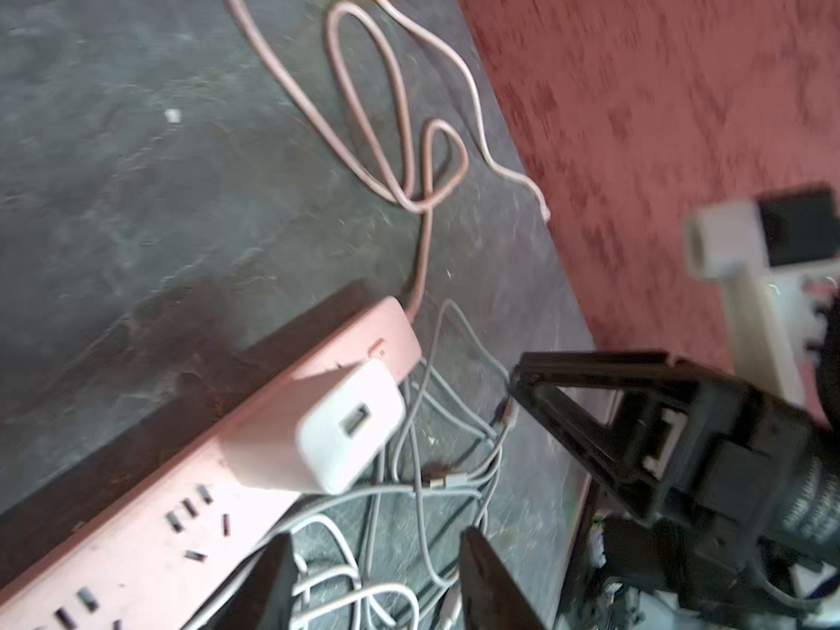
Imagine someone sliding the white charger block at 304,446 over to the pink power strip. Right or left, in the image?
Left.
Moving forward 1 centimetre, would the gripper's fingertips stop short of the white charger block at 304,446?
Yes.
